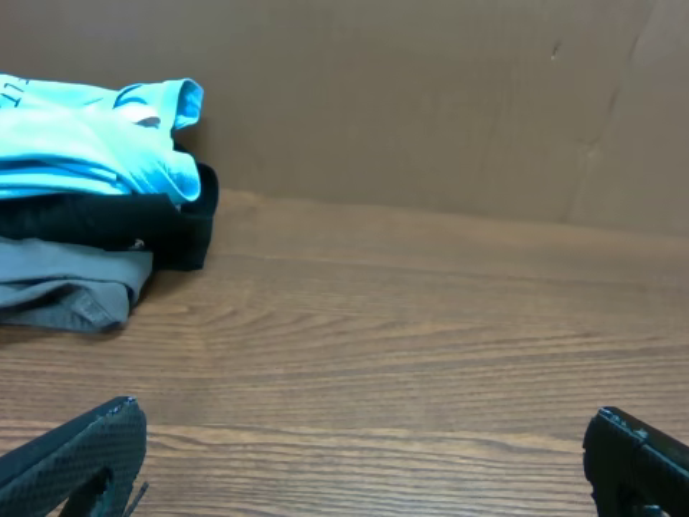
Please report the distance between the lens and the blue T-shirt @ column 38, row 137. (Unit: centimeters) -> 34.3 centimeters.
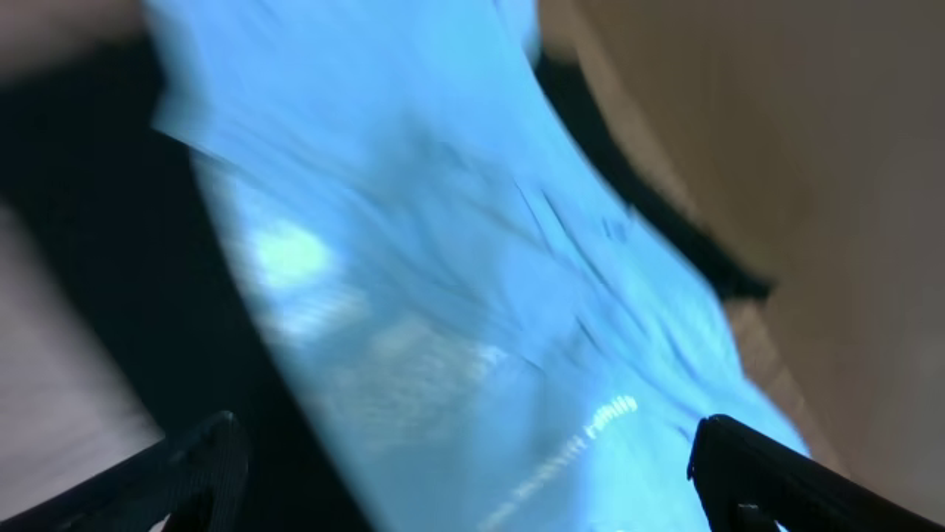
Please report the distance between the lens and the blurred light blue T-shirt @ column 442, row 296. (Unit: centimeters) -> 22.1 centimeters.
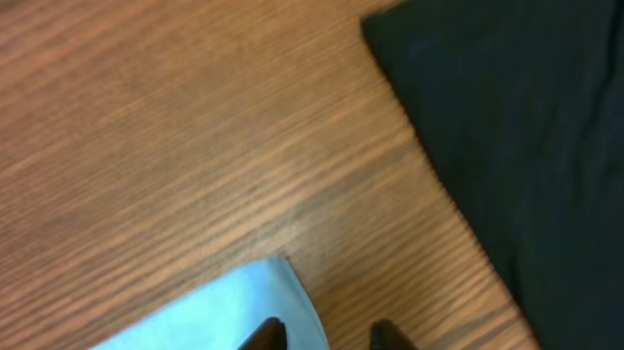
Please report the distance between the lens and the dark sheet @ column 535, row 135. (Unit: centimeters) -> 17.8 centimeters.
